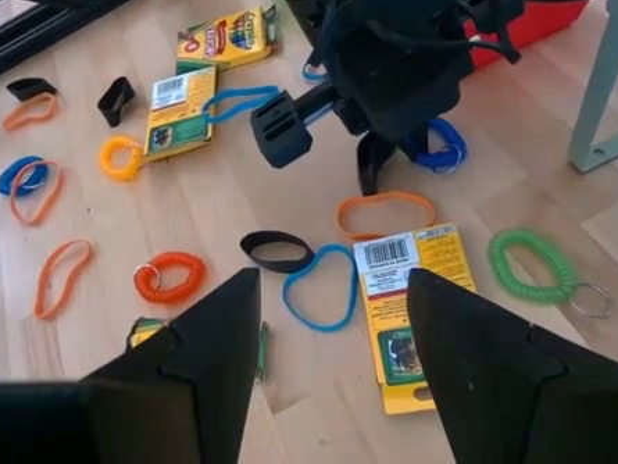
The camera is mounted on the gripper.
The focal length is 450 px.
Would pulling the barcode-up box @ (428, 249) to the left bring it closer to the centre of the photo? Yes.
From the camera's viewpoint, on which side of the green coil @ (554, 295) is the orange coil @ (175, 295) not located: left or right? Right.
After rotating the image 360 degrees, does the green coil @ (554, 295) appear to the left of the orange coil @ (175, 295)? No.
